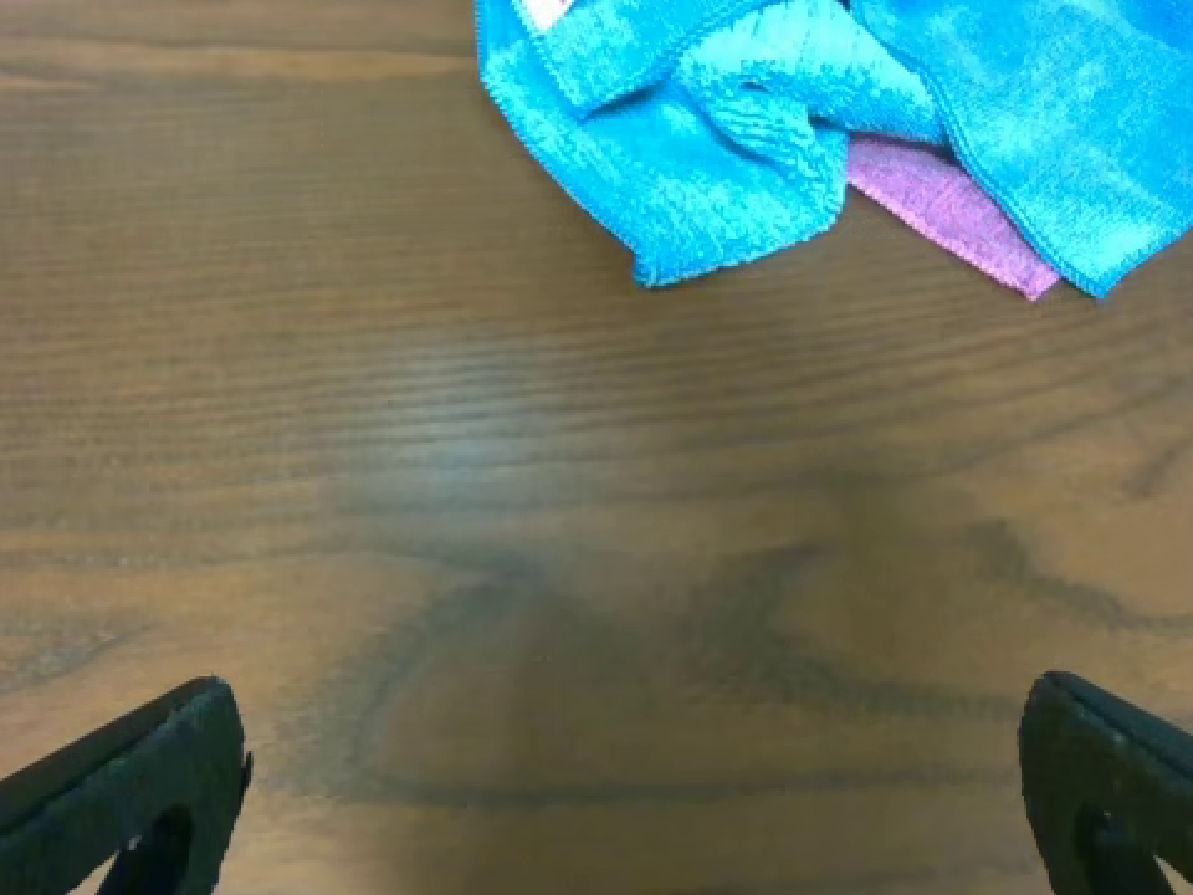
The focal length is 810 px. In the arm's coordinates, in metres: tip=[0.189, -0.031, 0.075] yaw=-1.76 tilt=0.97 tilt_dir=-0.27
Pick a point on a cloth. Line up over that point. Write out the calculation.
Cloth: at (905, 175)
Spot straight below the gripper: (575, 820)
Gap right in the picture ~ 0.105 m
Gap up in the picture ~ 0.199 m
Picture right, in the arm's axes = (cos(yaw), sin(yaw)) = (cos(-1.76), sin(-1.76)) = (-0.188, -0.982)
Picture up, in the arm's axes = (-sin(yaw), cos(yaw)) = (0.982, -0.188)
Move = gap right * picture right + gap up * picture up = 0.105 * (-0.188, -0.982) + 0.199 * (0.982, -0.188) = (0.176, -0.141) m
New position = tip + move = (0.189, -0.031) + (0.176, -0.141) = (0.365, -0.172) m
Length of the move = sqrt(0.176**2 + (-0.141)**2) = 0.226 m
Lined up before moving (within 0.02 m)? 0.226 >= 0.02, so no
